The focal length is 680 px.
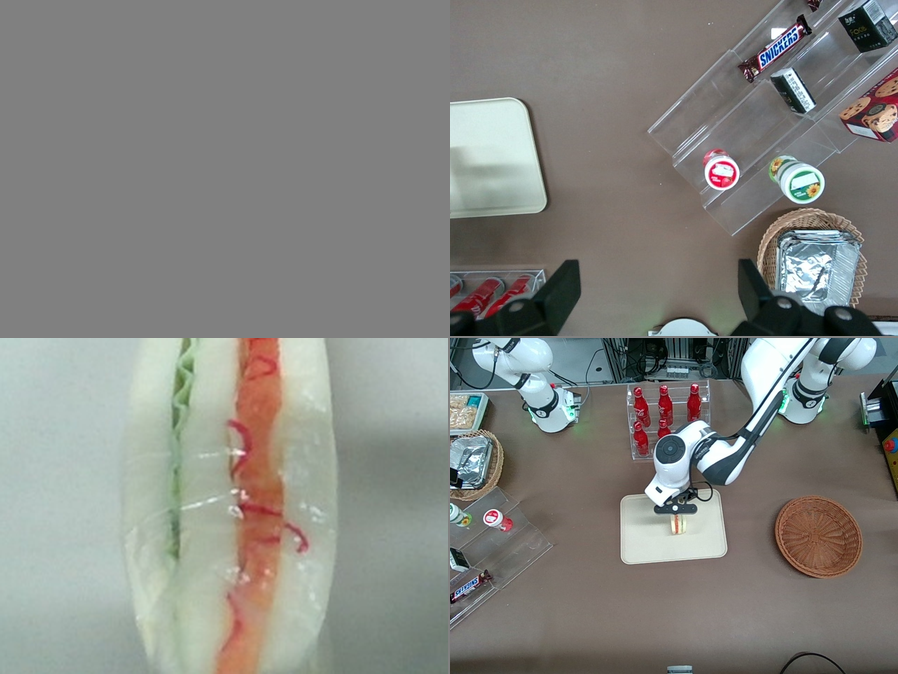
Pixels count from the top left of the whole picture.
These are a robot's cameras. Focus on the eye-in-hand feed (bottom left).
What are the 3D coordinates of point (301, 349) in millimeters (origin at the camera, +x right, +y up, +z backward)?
(19, 38, -159)

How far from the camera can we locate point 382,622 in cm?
27.6

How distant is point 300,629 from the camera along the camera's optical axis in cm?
13.4

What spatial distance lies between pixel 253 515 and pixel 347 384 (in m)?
0.126

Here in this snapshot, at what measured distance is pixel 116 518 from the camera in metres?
0.276

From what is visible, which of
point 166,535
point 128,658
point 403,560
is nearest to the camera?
point 166,535

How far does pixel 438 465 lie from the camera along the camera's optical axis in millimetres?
255

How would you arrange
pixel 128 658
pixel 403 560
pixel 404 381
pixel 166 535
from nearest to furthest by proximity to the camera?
pixel 166 535, pixel 404 381, pixel 403 560, pixel 128 658

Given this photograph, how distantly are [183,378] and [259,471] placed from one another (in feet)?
0.109

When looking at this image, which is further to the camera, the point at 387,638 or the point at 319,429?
the point at 387,638

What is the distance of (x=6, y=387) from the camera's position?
265mm

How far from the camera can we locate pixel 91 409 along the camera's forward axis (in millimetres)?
264

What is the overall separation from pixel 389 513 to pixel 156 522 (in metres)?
0.142

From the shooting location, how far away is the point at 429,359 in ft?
0.802

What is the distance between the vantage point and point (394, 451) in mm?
255

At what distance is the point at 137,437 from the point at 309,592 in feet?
0.172

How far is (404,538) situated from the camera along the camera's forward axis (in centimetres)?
26.5

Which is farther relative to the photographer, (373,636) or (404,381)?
(373,636)

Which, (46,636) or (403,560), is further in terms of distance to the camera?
(46,636)

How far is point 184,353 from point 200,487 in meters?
0.040

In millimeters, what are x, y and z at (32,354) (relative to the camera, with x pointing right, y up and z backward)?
(-72, 58, -260)

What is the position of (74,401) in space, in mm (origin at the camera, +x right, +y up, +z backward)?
(-57, 40, -264)
